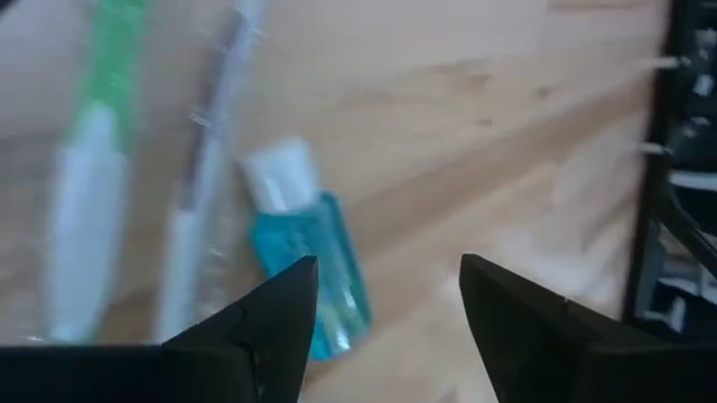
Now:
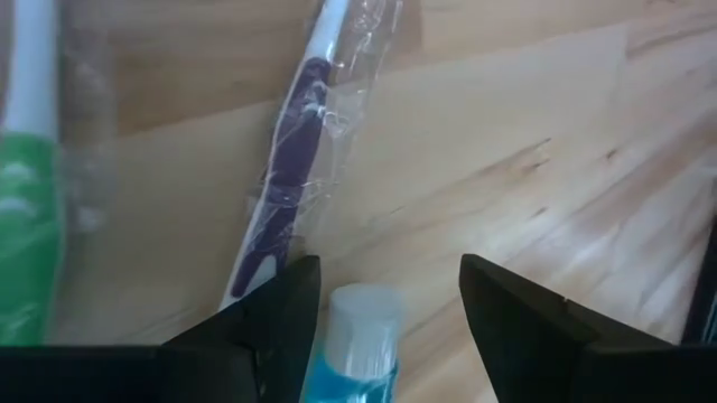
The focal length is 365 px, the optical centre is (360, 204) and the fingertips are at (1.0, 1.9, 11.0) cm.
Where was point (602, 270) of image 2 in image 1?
[545, 199]
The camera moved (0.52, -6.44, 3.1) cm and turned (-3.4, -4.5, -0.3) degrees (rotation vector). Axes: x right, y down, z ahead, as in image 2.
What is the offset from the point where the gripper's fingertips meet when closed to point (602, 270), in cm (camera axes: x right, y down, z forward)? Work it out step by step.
In image 1: (545, 199)
Lens distortion: small
Corrected for the turn = (545, 199) rotated by (3.4, 4.5, 0.3) degrees = (583, 178)
Disparity in y = 178 - 270 = -92 px
Pixels from centre = 178 - 204 = -26 px
Depth = (focal length * move down - pixels from centre * move ahead) / disparity = (365 * (-6.44) - (-26) * 3.1) / (-92) = (-2350.6 - (-80.6)) / (-92) = -2270 / (-92) = 24.7 cm
Right of the camera = (x - centre x) * depth / focal length = (602 - 360) * 24.7 / 365 = 16.4 cm
Down from the camera = (y - centre y) * depth / focal length = (270 - 204) * 24.7 / 365 = 4.5 cm
Offset = (right, down, depth) - fingertips = (16.4, 4.5, 24.7) - (1.0, 1.9, 11.0) = (15.4, 2.6, 13.7) cm
Between the fingers? no
